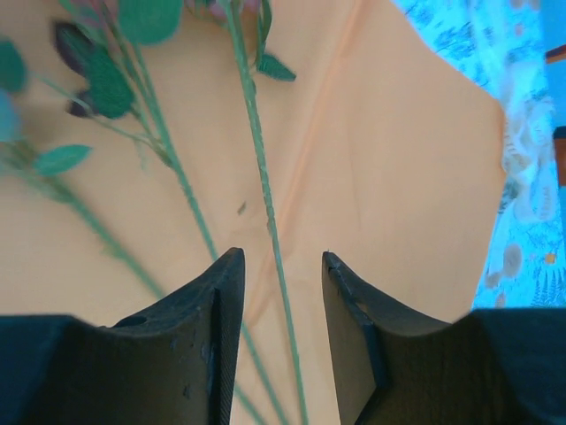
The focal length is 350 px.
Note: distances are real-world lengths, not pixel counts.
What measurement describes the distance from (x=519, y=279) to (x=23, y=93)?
1.864ft

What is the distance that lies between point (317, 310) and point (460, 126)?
0.869 ft

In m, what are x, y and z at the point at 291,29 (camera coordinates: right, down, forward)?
(0.010, -0.159, 0.298)

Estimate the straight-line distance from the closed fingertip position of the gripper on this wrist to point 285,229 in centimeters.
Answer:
16.0

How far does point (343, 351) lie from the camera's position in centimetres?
9.4

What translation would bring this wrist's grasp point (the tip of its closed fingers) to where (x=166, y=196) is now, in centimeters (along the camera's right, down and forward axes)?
(-8.8, -3.2, 11.7)

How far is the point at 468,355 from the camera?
0.04 meters

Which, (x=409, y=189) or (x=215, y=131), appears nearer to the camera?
(x=215, y=131)

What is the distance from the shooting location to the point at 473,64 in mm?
397

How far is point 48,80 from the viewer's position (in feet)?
0.75

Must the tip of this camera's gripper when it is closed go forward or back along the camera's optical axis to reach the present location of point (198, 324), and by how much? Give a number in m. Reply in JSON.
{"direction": "back", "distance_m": 0.075}

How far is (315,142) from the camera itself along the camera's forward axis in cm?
31.6

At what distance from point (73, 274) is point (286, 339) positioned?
0.18m

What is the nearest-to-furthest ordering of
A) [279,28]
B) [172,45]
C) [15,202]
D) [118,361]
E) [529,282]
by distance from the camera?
1. [118,361]
2. [15,202]
3. [172,45]
4. [279,28]
5. [529,282]

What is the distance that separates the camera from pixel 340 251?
336 millimetres

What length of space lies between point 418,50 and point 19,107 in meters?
0.36

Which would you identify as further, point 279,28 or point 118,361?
point 279,28

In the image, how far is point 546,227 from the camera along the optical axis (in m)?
0.48

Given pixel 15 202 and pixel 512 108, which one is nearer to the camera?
pixel 15 202

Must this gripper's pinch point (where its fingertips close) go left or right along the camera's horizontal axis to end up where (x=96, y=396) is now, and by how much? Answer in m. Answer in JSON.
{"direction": "left", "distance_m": 0.023}

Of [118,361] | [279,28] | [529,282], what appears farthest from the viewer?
[529,282]

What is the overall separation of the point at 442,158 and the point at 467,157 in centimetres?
4.1

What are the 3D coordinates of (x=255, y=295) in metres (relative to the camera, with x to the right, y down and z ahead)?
(-0.021, 0.071, 0.302)

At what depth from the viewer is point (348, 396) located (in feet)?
0.29

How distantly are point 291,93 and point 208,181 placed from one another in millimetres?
107

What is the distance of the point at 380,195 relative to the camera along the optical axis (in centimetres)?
35.2

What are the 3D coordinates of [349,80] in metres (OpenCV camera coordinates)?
(0.066, -0.126, 0.327)
